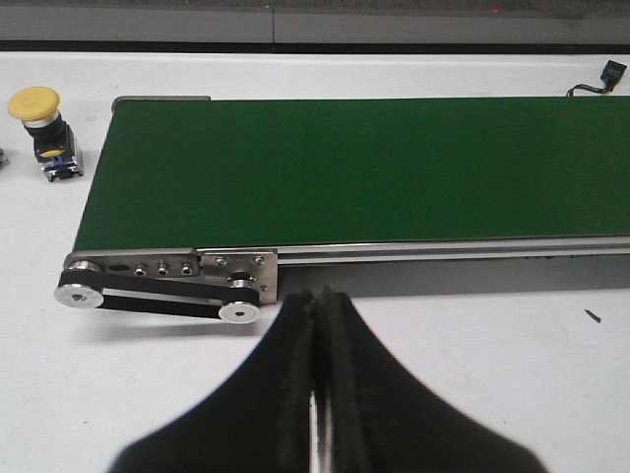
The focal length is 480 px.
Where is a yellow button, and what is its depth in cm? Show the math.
Position in the image: (33, 103)
Edges: (8, 103), (58, 103)
Span in the image = 58 - 8 = 50 px
Real span ≈ 3.8 cm
Depth = focal length × real span / span in the image = 480 × 3.8 / 50 = 36.5 cm
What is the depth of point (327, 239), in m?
0.317
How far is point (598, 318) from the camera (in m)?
0.373
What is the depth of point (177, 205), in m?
0.330
